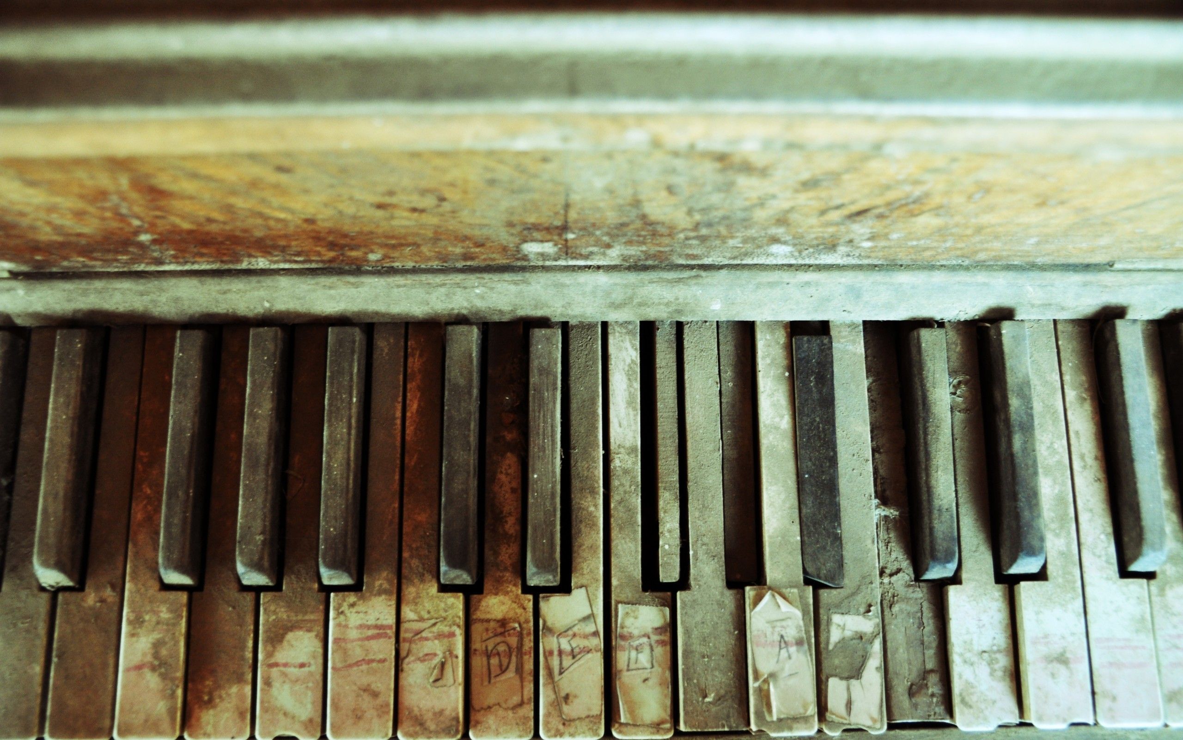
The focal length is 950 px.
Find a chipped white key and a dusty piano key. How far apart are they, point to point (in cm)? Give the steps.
Chipped white key: pixel (1099, 555), depth ≈ 34.1 cm
Dusty piano key: pixel (783, 559), depth ≈ 33.6 cm
Gap across the image ≈ 11.4 cm
Depth gap = 34.1 - 33.6 = 0.5 cm
Distance = √(gap across the image² + depth gap²) = √(11.4² + 0.5²) = 11.4 cm
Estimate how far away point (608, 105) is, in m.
0.239
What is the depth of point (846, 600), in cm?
33.6
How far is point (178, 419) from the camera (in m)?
0.337
